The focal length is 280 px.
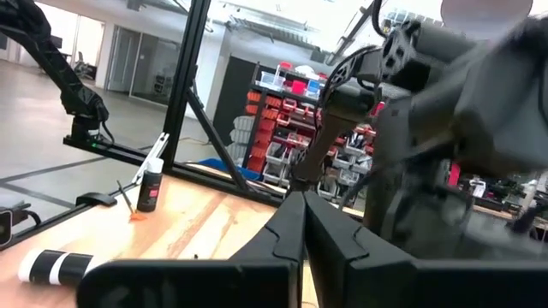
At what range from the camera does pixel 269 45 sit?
4275mm

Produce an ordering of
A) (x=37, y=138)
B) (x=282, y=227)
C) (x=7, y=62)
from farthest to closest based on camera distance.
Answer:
(x=7, y=62)
(x=37, y=138)
(x=282, y=227)

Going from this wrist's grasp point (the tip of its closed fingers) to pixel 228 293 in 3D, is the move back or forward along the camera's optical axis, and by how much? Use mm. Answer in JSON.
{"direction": "back", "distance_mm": 74}

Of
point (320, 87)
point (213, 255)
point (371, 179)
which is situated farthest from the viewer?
point (320, 87)

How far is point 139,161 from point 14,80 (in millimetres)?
5672

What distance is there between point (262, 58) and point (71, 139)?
152.23 inches

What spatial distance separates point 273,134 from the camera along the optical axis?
239.9 cm

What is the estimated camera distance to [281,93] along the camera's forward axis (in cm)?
234.6

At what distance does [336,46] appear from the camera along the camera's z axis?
3.915m

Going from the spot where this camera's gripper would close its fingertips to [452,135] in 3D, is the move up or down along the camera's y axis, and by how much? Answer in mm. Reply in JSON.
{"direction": "up", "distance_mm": 29}

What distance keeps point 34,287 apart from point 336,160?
202.2cm

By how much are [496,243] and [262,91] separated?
243.8 centimetres

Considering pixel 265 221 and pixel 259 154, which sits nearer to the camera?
pixel 265 221

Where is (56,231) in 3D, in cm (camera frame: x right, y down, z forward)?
(-31.0, 10.8, 38.9)

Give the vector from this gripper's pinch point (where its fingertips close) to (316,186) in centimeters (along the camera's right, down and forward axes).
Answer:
(9.8, 6.4, 62.5)

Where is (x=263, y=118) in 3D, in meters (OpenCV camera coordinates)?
(-0.109, -0.331, 2.511)

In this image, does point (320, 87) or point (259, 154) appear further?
point (259, 154)

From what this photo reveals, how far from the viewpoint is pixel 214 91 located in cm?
430.9

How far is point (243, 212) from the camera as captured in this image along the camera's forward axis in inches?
24.74

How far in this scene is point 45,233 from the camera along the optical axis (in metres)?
0.378

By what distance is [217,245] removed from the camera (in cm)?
47.3

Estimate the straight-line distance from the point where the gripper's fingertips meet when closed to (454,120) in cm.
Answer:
9.7

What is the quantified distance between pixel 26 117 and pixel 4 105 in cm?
51.9

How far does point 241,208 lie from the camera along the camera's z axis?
2.120ft

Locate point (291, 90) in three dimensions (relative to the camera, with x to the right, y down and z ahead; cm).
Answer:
(13.4, -53.7, 229.8)

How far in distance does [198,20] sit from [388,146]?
599 millimetres

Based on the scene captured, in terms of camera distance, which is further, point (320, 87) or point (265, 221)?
point (320, 87)
